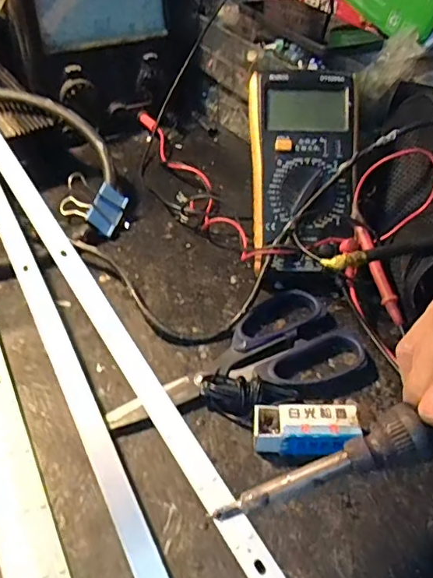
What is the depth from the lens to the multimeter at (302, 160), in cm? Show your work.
Edges: (302, 70), (302, 272)
Real size across the view ≈ 15.7 cm
Size in pixels = 272 - 70 = 202 px
Focal length ≈ 500 px
Distance from the camera = focal length · real size / size in pixels = 500 · 15.7 / 202 = 38.9 cm
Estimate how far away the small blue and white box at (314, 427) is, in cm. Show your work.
Edges: (252, 430), (363, 431)
Real size across the view ≈ 6.5 cm
Size in pixels = √((363 - 252)² + (431 - 430)²) = 111 px
Distance from the camera = focal length · real size / size in pixels = 500 · 6.5 / 111 = 29.3 cm
